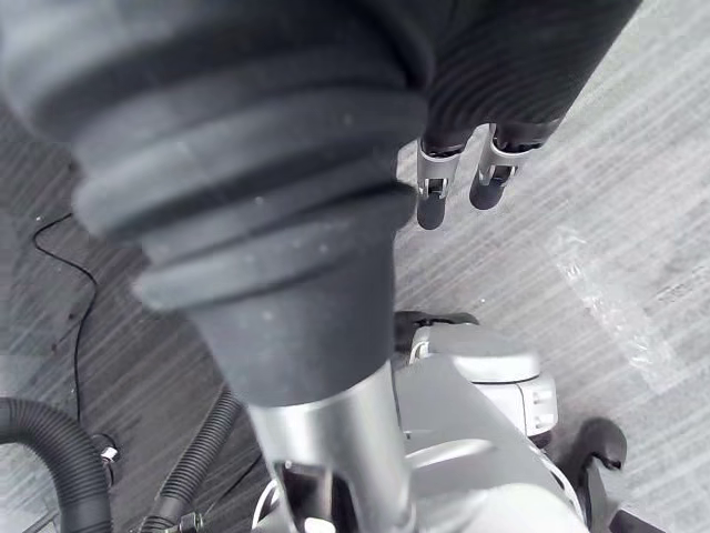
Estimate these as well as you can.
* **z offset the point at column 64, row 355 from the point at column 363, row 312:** 0.778 m
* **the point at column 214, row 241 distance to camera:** 0.063 m
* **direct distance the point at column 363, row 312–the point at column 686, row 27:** 0.789 m
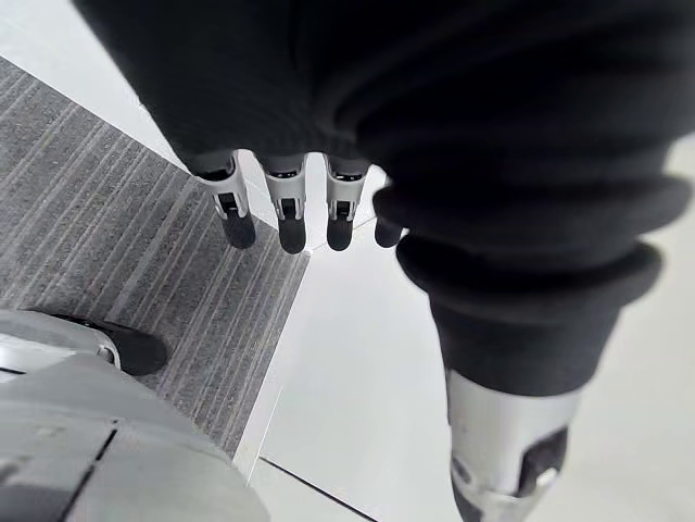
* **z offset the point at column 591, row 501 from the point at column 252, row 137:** 0.104 m
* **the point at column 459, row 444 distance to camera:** 0.080 m
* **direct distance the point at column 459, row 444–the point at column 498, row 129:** 0.071 m
